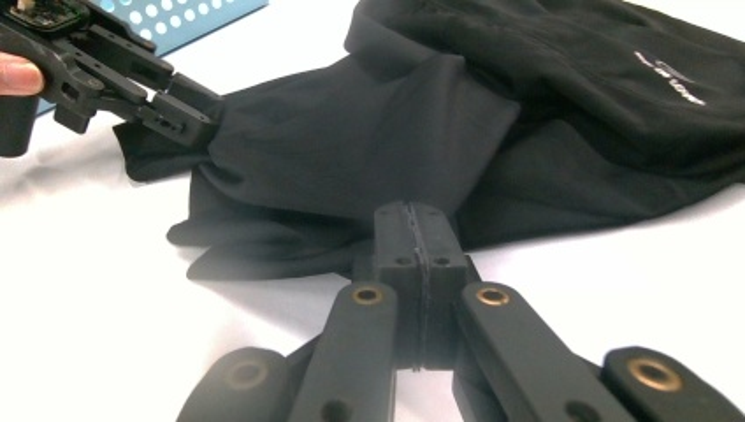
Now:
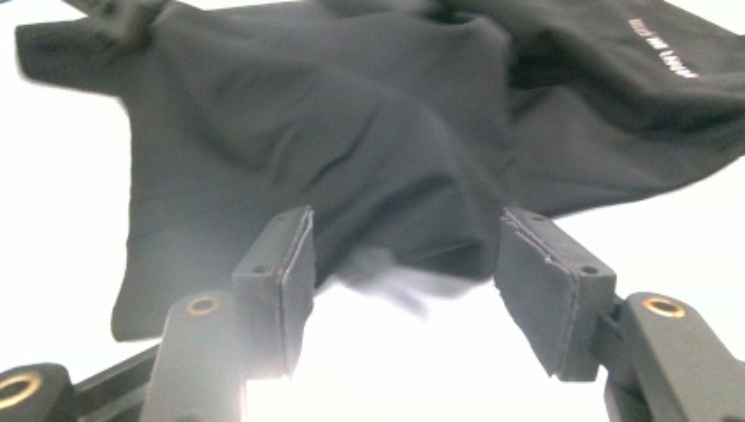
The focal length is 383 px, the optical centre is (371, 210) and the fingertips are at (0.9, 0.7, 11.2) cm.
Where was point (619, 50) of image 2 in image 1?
[618, 85]
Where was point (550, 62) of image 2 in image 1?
[550, 101]
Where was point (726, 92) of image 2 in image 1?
[727, 120]
